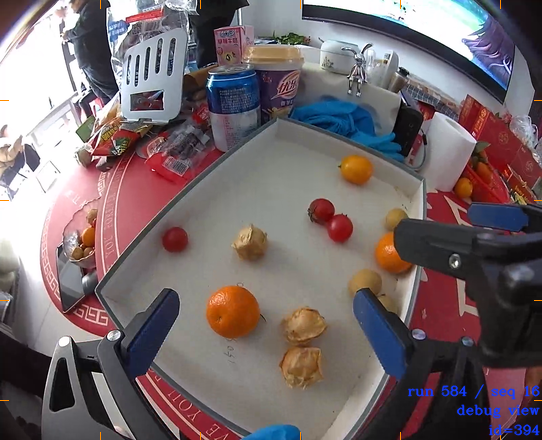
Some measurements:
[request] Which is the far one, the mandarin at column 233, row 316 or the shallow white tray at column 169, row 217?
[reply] The more distant is the shallow white tray.
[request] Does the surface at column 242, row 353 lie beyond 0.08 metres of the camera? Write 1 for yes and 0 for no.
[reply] 1
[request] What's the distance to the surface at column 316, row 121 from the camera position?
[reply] Roughly 0.242 metres.
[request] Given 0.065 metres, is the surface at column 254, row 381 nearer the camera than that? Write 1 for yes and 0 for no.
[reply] 0
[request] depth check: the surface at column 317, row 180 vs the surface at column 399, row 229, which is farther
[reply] My answer is the surface at column 317, row 180.
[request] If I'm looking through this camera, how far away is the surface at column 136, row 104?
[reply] The depth is 0.232 metres.
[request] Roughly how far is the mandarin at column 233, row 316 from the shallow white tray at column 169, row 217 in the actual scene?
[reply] 0.103 metres or so.
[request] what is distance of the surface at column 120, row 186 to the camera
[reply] I'd estimate 0.235 metres.
